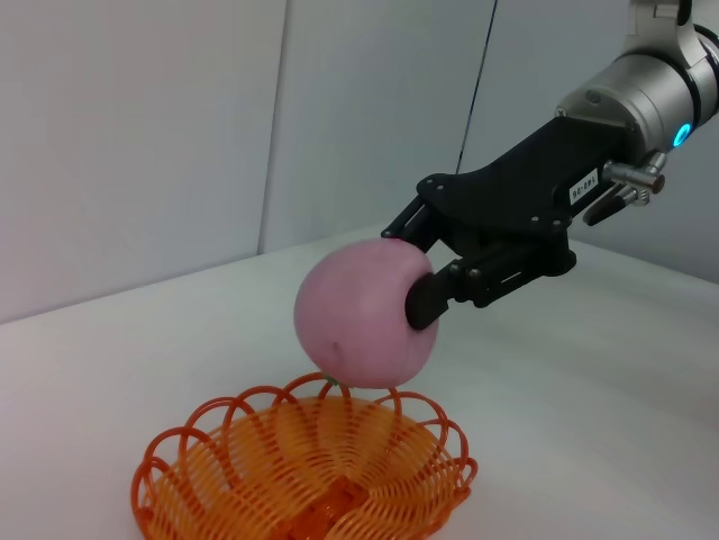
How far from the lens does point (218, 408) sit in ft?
1.32

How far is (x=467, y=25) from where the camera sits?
2.677 feet

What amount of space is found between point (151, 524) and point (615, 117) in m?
0.26

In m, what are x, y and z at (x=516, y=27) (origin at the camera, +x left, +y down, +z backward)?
(-0.203, -0.305, -0.855)

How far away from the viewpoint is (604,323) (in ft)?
2.06

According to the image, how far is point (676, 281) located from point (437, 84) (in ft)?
1.16

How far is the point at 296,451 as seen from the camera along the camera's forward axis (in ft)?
1.15

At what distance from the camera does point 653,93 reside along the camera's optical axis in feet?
1.04

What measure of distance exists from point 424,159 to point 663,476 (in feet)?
1.68

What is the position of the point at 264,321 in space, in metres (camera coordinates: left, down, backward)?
(0.067, 0.037, -0.523)

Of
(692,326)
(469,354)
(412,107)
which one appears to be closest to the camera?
(469,354)

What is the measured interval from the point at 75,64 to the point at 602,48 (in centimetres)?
61.4

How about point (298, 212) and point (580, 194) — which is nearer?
point (580, 194)

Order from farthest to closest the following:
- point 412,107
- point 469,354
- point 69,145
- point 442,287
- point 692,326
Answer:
point 412,107, point 692,326, point 469,354, point 69,145, point 442,287

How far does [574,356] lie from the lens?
55.1cm

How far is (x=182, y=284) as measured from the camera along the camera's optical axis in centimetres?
56.2

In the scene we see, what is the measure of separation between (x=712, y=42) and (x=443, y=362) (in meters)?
0.27

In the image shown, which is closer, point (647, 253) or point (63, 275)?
point (63, 275)

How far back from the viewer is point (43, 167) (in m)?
0.45

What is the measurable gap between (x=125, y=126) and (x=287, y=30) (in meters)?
0.17

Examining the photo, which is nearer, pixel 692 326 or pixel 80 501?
pixel 80 501

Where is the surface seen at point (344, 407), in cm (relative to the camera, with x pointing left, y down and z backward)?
(0.4, 7.4, -37.4)

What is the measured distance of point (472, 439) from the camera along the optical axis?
41.6 cm
